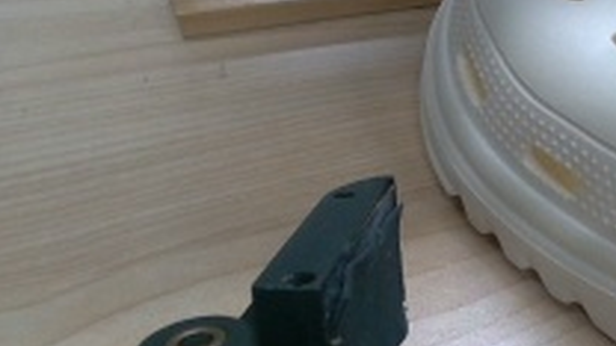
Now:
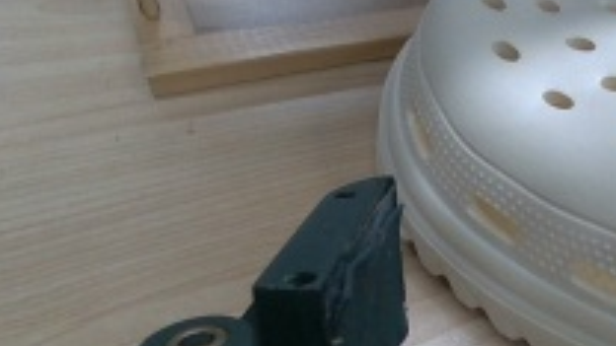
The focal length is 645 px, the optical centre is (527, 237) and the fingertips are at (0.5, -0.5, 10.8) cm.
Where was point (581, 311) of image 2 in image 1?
out of view
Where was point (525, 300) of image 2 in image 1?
[584, 260]
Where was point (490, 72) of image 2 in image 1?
[552, 11]
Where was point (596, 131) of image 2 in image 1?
out of view
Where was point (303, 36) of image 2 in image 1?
out of view
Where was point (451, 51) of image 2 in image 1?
out of view
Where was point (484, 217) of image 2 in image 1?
[542, 169]
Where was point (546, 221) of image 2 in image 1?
[613, 174]
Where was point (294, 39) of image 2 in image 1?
out of view
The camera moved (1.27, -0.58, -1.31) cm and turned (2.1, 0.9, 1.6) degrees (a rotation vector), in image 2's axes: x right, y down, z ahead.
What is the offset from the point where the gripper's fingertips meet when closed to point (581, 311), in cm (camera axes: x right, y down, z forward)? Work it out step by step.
Match in image 1: out of view, so can't triangulate
Depth ≈ 16.6 cm
Right of the camera = (x − centre x) × depth / focal length = (581 − 527) × 16.6 / 645 = 1.4 cm
Down from the camera = (y − centre y) × depth / focal length = (311 − 237) × 16.6 / 645 = 1.9 cm
From the fingertips = (right, down, depth) − fingertips = (1.4, 1.9, 16.6) − (0.5, -0.5, 10.8) = (0.9, 2.4, 5.8) cm
Between the fingers? no
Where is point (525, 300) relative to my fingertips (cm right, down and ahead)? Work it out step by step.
Match in image 1: (584, 260)
Lens distortion: small
Corrected for the turn = (584, 260) rotated by (-2.1, -0.9, -1.6) degrees = (575, 282)
Parallax in x = 575 − 525 = 50 px
Pixels from centre = 575 − 527 = 48 px
Depth = (focal length × move right − pixels from centre × move ahead) / parallax = (645 × 1.27 − 48 × (-1.31)) / 50 = (819.15 − (-62.88)) / 50 = 882.03 / 50 = 17.6 cm
Right of the camera = (x − centre x) × depth / focal length = (525 − 527) × 17.6 / 645 = -0.1 cm
Down from the camera = (y − centre y) × depth / focal length = (300 − 237) × 17.6 / 645 = 1.7 cm
From the fingertips = (right, down, depth) − fingertips = (-0.1, 1.7, 17.6) − (0.5, -0.5, 10.8) = (-0.6, 2.2, 6.8) cm
Between the fingers? no
